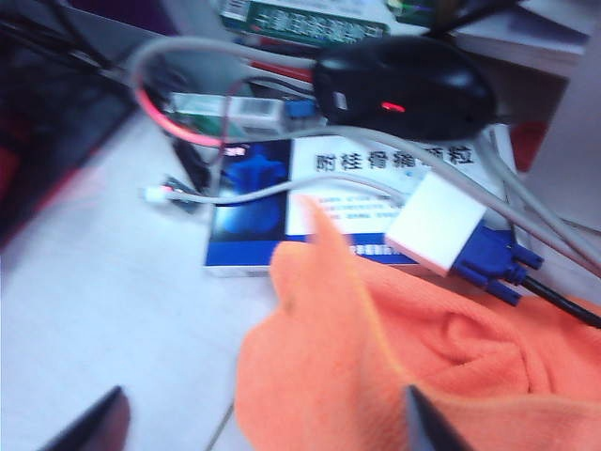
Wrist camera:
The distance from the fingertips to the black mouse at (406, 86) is 202mm.
